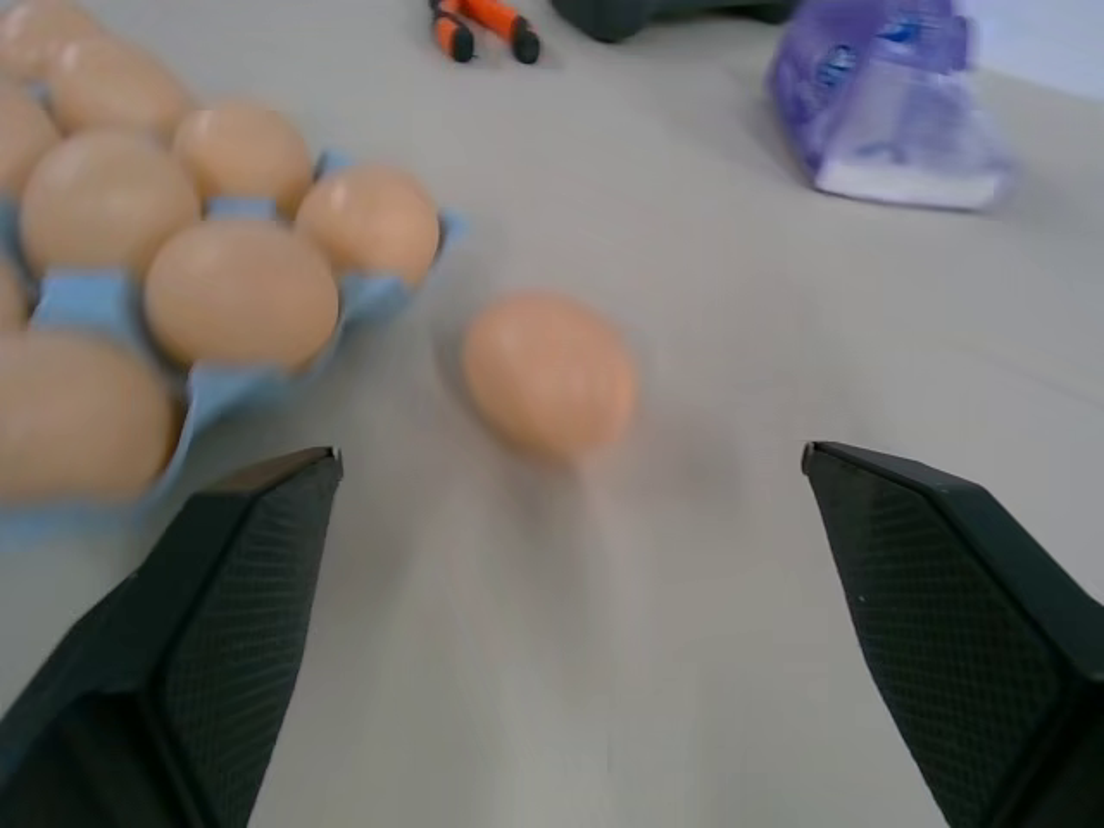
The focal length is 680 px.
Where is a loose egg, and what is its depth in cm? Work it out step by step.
Position in the image: (549, 371)
Endpoints: (470, 327), (628, 422)
Size in pixels = sqrt((628 - 470)**2 + (422 - 327)**2) = 184 px
Actual size ~ 4.8 cm
Distance from the camera = focal length * actual size / size in pixels = 680 * 4.8 / 184 = 17.7 cm
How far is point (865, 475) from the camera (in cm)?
8.7
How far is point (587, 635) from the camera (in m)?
0.155
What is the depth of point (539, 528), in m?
0.171
